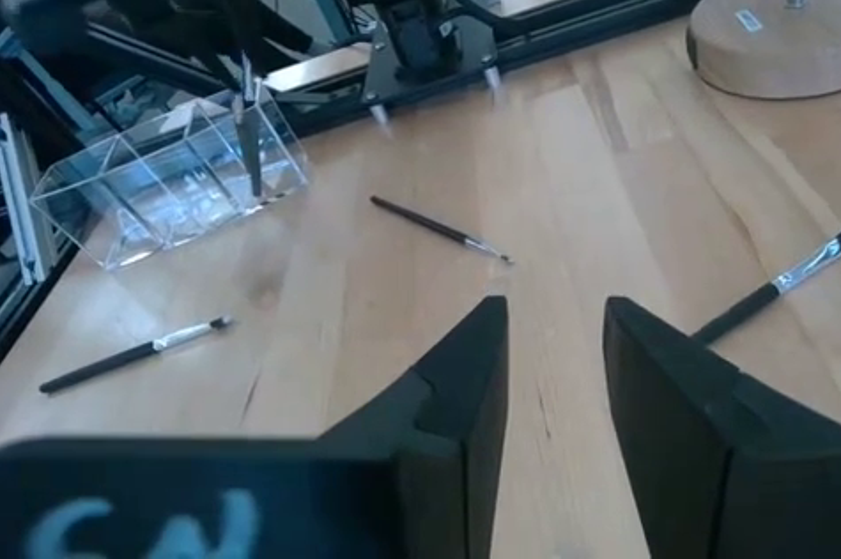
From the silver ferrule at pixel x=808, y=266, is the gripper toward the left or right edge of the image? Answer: left
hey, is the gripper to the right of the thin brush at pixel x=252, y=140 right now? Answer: yes
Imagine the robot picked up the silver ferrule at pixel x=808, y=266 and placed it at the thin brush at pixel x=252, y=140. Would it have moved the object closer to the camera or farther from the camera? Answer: farther
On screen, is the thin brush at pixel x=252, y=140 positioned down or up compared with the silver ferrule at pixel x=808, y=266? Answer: up
